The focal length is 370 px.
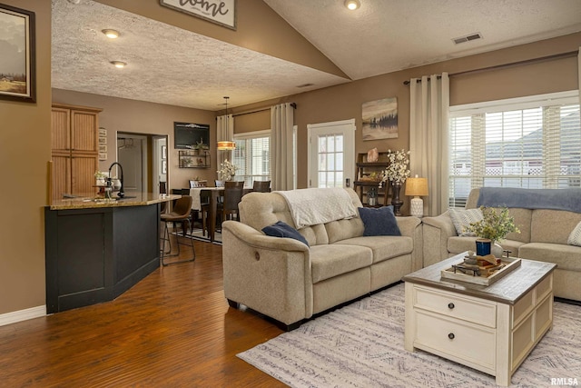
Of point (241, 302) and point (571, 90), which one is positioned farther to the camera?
point (571, 90)

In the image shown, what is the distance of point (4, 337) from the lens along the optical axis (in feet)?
8.83

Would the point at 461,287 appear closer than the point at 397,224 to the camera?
Yes

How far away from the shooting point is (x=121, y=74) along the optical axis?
588 centimetres

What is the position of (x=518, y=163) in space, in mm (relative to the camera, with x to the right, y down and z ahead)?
(2912, -394, 4762)

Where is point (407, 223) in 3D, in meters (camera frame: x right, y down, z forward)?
(1.33, 0.34, 4.25)

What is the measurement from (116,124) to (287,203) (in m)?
5.46

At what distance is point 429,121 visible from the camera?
212 inches

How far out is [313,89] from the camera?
6973 mm

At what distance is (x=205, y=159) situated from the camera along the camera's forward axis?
9133 millimetres

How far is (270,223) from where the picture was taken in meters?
3.34

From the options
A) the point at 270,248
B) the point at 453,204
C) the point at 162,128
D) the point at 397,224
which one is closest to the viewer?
the point at 270,248

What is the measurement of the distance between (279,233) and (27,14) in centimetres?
265

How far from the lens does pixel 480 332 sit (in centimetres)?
215

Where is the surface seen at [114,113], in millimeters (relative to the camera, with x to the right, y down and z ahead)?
(-3564, -1639, 7574)

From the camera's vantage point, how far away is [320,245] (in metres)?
3.59

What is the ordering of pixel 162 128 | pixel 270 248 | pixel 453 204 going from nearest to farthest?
pixel 270 248, pixel 453 204, pixel 162 128

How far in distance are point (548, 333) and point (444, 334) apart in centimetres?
104

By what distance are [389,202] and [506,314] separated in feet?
12.4

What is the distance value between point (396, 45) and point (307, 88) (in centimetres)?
209

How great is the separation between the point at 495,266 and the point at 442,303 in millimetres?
547

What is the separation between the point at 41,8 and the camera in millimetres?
3061

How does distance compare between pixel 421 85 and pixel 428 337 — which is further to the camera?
pixel 421 85
